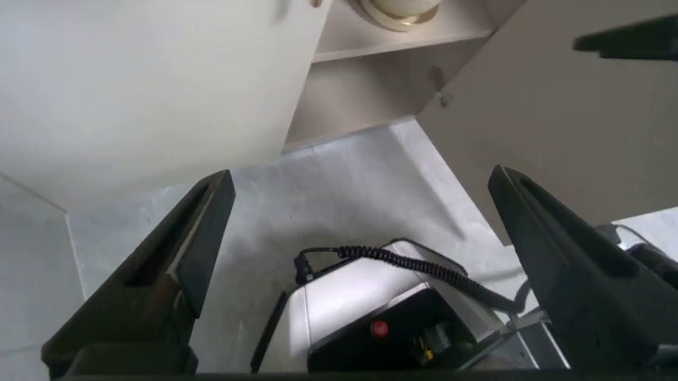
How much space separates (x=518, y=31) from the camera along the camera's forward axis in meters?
0.58

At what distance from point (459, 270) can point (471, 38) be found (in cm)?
42.9

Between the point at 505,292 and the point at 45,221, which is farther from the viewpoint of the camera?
the point at 505,292

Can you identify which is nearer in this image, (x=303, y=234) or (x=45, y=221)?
(x=45, y=221)

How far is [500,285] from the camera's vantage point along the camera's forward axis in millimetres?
958

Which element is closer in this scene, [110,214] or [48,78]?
[48,78]

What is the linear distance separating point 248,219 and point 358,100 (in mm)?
381

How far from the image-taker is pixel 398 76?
0.88 meters

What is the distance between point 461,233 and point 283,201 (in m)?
0.50

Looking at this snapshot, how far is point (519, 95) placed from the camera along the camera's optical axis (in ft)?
2.04

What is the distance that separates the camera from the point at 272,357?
0.53 meters

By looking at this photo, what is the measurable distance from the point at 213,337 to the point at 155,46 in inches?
22.98

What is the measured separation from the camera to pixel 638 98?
476 millimetres

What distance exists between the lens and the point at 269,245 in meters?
0.79

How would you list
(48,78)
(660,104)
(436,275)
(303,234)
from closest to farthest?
(48,78), (660,104), (436,275), (303,234)

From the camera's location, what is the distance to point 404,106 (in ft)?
2.83

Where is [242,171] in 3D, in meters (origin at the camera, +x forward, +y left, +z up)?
(0.813, 0.225, 0.051)

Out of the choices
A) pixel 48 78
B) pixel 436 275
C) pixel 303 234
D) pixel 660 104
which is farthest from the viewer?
pixel 303 234

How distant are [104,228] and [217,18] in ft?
1.83

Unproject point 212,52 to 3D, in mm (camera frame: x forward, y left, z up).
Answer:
(369, 135, 152)

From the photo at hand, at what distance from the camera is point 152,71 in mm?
358

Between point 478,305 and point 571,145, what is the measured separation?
0.33 metres

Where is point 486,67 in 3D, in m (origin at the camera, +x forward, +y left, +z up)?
(0.653, -0.284, 0.241)
